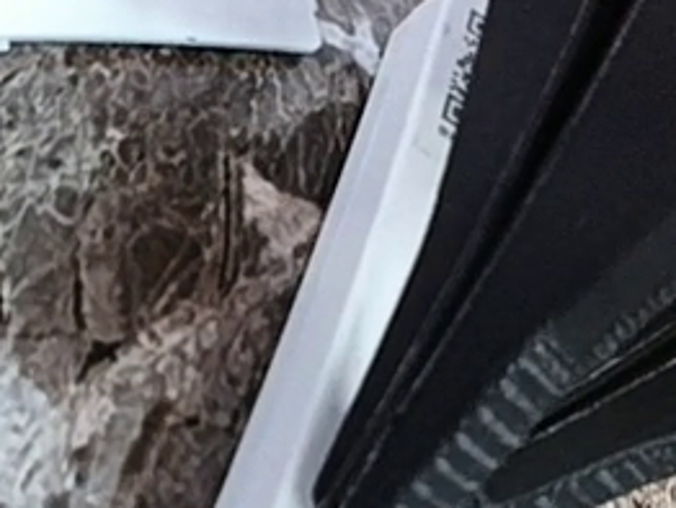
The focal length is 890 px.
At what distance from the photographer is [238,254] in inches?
5.12

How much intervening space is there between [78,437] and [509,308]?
5.9 cm

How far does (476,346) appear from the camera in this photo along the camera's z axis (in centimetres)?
8.2

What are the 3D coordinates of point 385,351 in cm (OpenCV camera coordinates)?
(0.5, 1.0, 9.3)

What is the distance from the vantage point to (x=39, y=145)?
0.383ft

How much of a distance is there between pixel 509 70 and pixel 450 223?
1.6 cm

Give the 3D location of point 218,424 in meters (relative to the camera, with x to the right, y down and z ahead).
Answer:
(-0.016, 0.023, 0.120)

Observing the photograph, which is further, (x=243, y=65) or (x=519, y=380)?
(x=243, y=65)

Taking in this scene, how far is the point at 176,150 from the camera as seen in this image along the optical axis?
0.129 metres

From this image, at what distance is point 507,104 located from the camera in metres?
0.085

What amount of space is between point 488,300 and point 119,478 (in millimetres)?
56

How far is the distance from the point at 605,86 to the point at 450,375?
0.030 metres

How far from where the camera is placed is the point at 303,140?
0.144 m

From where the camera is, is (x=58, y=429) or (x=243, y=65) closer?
(x=58, y=429)

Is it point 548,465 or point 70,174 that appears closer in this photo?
point 548,465

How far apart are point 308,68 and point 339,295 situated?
5.0cm

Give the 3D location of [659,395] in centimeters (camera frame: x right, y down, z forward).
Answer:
(3.7, 1.5, 9.6)

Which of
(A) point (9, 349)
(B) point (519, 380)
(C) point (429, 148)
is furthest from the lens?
(C) point (429, 148)

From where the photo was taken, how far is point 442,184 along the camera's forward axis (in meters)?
0.090

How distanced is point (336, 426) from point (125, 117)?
0.055 meters

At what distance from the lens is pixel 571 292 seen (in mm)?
73

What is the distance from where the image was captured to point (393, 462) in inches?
3.52

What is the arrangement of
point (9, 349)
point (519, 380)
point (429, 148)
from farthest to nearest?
1. point (429, 148)
2. point (9, 349)
3. point (519, 380)
